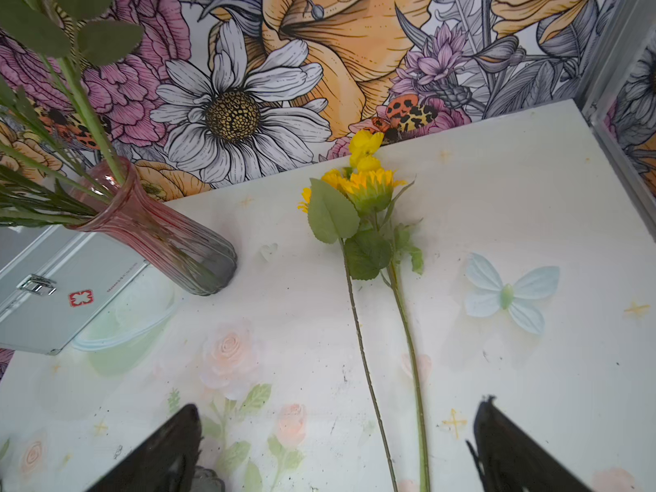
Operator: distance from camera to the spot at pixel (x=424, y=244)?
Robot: That's 0.40 metres.
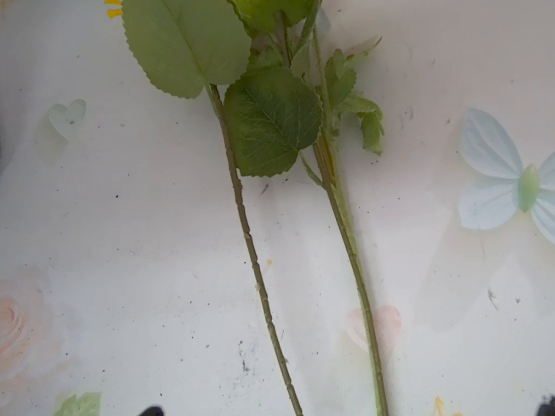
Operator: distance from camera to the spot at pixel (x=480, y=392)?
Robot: That's 0.21 metres.
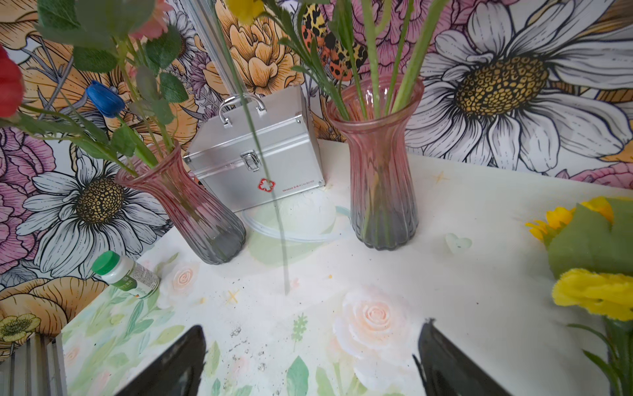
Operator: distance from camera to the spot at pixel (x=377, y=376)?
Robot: That's 0.26 metres.
